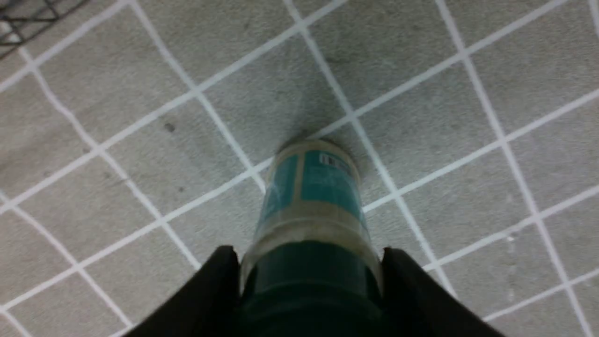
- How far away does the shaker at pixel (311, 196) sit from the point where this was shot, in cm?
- 11.4 centimetres
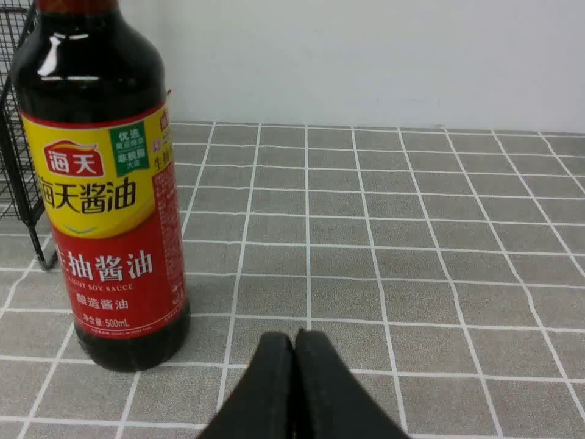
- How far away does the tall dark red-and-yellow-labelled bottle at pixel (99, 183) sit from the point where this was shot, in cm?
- 23.5 centimetres
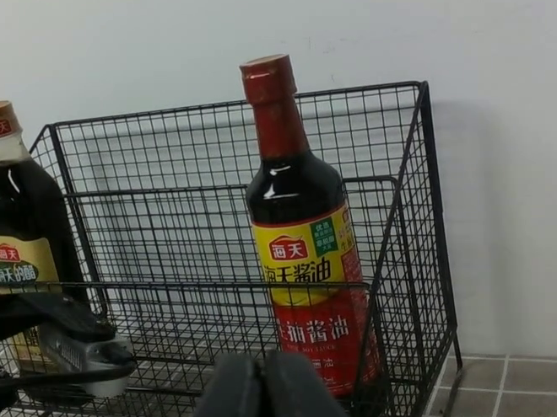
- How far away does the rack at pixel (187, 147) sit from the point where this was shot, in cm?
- 69.3 centimetres
